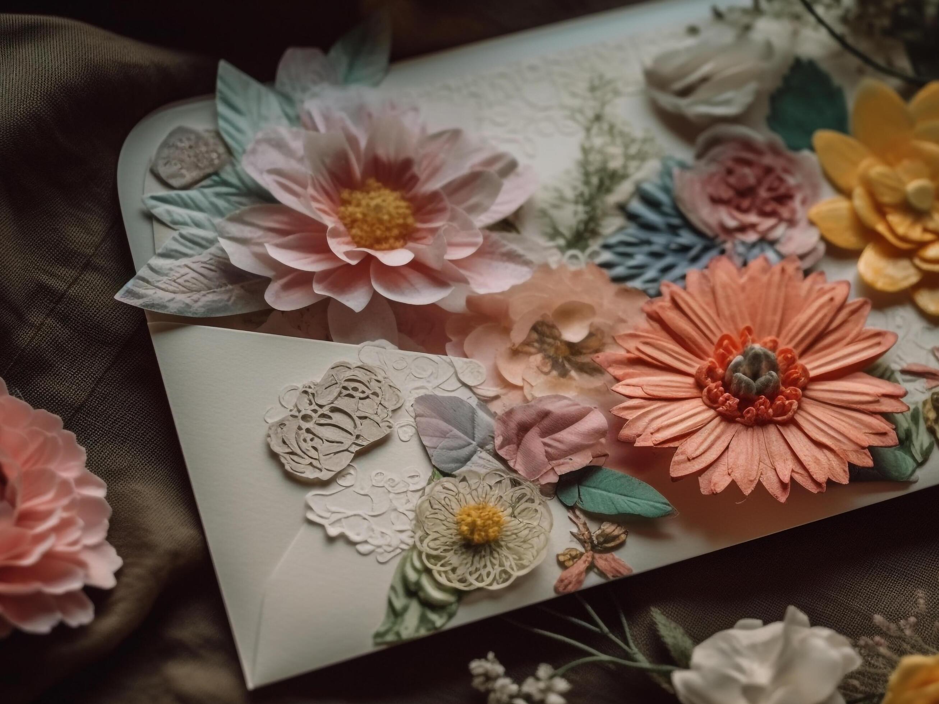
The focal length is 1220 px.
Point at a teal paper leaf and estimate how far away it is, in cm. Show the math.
Position in the image: (194, 280)
Endpoints: (125, 284), (268, 284)
Apparent size = 268 - 125 = 143 px
Actual size ≈ 3.3 cm
Distance = focal length · actual size / apparent size = 1220 · 3.3 / 143 = 28.2 cm
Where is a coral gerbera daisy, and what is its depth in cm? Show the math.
Position in the image: (756, 378)
Endpoints: (595, 358), (903, 395)
Apparent size = √((903 - 595)² + (395 - 358)²) = 310 px
Actual size ≈ 6.9 cm
Distance = focal length · actual size / apparent size = 1220 · 6.9 / 310 = 27.2 cm
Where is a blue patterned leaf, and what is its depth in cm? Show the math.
Position in the image: (666, 238)
Endpoints: (607, 238), (782, 256)
Apparent size = √((782 - 607)² + (256 - 238)²) = 176 px
Actual size ≈ 4.4 cm
Distance = focal length · actual size / apparent size = 1220 · 4.4 / 176 = 30.5 cm
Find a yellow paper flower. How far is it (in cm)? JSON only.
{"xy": [929, 197], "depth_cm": 30.1}
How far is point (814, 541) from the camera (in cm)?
28.0
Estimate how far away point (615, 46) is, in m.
0.330
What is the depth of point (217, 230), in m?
0.281
